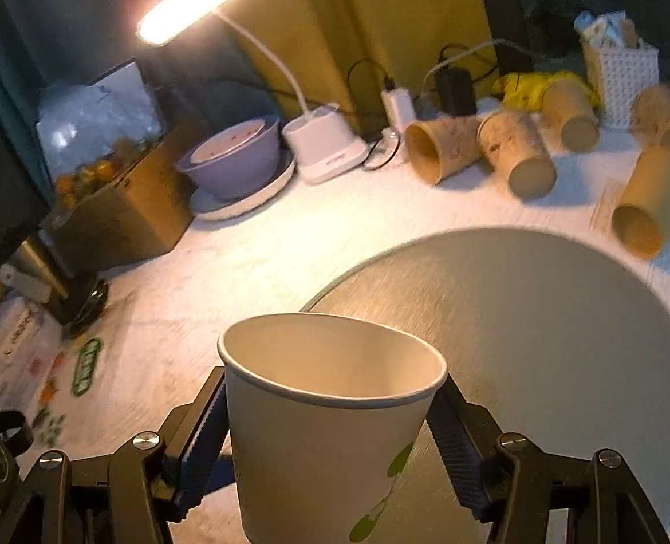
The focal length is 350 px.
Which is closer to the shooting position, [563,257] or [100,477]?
[100,477]

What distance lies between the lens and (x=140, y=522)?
0.152 feet

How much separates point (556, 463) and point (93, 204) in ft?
1.806

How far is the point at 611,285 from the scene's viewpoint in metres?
0.203

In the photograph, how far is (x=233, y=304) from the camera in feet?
1.125

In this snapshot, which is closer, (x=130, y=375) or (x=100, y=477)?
(x=100, y=477)

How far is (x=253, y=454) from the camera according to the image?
0.087 m

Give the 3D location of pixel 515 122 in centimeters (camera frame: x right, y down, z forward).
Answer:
(18.2, -15.1, 30.1)

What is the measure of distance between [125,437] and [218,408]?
248 millimetres

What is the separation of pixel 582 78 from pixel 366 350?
0.534 meters

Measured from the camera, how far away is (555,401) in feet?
0.554

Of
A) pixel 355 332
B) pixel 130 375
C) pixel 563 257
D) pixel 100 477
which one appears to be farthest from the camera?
pixel 130 375

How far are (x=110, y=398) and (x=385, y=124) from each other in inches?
19.83

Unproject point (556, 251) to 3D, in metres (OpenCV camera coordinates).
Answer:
(0.181, -0.018, 0.247)

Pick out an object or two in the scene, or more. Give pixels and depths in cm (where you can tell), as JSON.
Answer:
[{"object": "brown cardboard box", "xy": [127, 213], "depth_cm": 42.3}, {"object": "table", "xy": [231, 271], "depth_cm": 38.8}, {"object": "white plate", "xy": [244, 204], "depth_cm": 45.9}, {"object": "grey mat", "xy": [534, 339], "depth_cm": 20.4}, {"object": "white desk lamp", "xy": [322, 145], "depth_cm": 48.6}, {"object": "white lattice basket", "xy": [620, 70]}]

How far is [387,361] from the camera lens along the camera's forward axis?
0.124 meters

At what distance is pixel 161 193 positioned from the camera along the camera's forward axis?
461mm

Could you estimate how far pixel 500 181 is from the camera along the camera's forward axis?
13.59 inches
